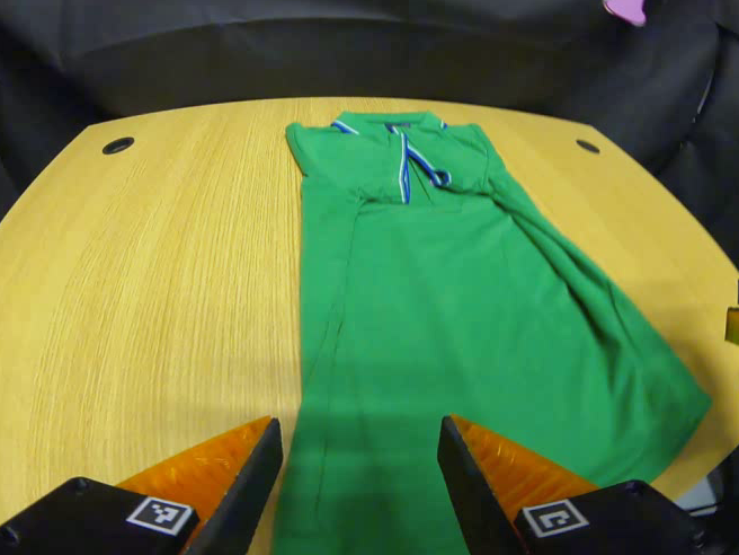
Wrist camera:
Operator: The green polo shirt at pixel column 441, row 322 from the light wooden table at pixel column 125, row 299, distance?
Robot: Around 24.2 centimeters
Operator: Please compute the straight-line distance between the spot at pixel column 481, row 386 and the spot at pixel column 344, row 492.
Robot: Around 11.3 centimeters
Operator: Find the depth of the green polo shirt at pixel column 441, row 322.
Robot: Around 24.5 centimeters
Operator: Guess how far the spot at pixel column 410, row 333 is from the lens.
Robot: Around 23.7 centimeters
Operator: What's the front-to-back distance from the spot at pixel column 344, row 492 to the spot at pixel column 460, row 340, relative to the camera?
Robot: Around 7.2 centimeters
